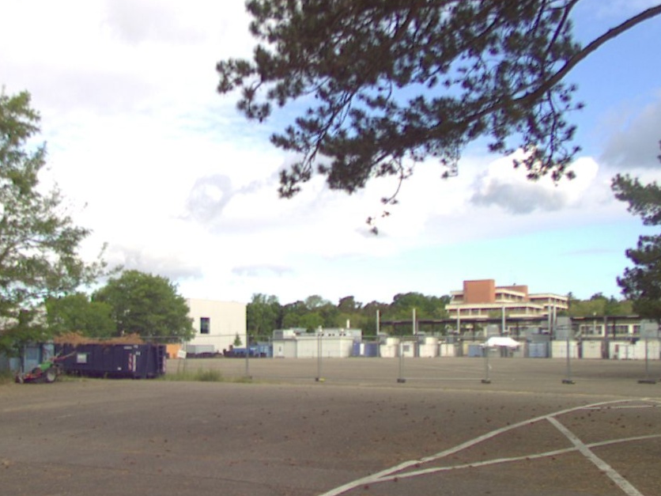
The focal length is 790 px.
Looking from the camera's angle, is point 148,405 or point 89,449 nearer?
point 89,449

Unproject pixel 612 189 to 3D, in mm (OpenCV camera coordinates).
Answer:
(15188, -2975, 48201)

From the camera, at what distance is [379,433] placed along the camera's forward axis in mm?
12359

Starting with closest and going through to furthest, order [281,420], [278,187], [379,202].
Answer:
[278,187]
[379,202]
[281,420]

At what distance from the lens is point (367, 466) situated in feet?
30.9

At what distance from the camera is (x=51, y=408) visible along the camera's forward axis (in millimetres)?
16501

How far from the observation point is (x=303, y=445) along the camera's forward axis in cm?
1111

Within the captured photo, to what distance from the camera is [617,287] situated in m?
45.9

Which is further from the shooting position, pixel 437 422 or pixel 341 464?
pixel 437 422

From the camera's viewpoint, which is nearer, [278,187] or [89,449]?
[89,449]

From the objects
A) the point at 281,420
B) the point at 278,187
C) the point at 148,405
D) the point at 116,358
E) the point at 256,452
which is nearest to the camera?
the point at 256,452

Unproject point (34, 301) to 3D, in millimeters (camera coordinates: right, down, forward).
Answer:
(-9945, 1664, 25330)

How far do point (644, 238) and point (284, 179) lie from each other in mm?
40806

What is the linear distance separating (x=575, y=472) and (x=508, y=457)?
1.37 m

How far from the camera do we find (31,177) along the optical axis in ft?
77.0

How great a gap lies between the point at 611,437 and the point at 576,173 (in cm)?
603

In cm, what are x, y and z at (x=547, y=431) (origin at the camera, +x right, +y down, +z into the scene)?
(322, 274, 1265)

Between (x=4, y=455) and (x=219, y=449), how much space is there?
118 inches

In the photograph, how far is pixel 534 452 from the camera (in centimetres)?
1072

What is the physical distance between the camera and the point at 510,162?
16093 millimetres

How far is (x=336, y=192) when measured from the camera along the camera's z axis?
44.6 ft

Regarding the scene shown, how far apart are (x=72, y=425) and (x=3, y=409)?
13.5 feet

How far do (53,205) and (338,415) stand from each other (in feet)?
49.6
